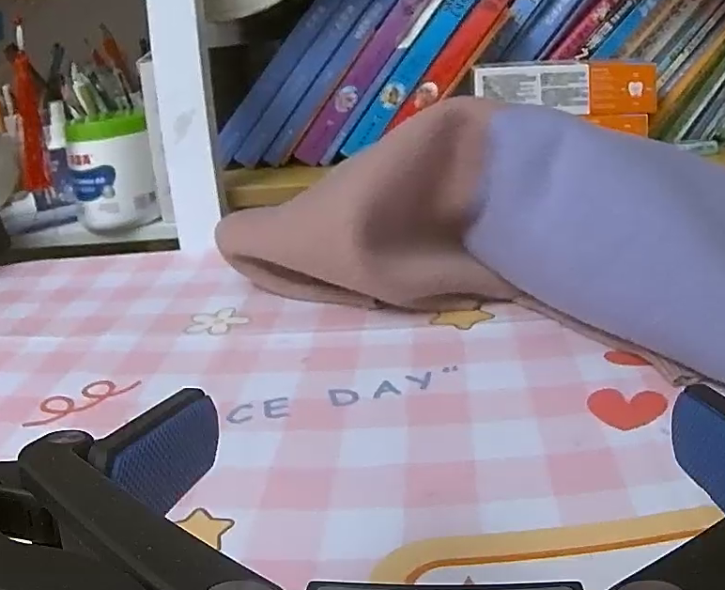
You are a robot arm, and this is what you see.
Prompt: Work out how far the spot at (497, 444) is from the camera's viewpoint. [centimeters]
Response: 26.8 centimeters

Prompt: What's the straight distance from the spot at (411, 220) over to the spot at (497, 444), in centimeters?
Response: 14.1 centimeters

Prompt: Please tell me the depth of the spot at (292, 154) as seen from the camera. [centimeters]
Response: 59.9 centimeters

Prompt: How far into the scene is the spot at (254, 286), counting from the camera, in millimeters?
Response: 459 millimeters

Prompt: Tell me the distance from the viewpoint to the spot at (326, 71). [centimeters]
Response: 57.1 centimeters

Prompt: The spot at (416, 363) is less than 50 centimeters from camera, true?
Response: yes

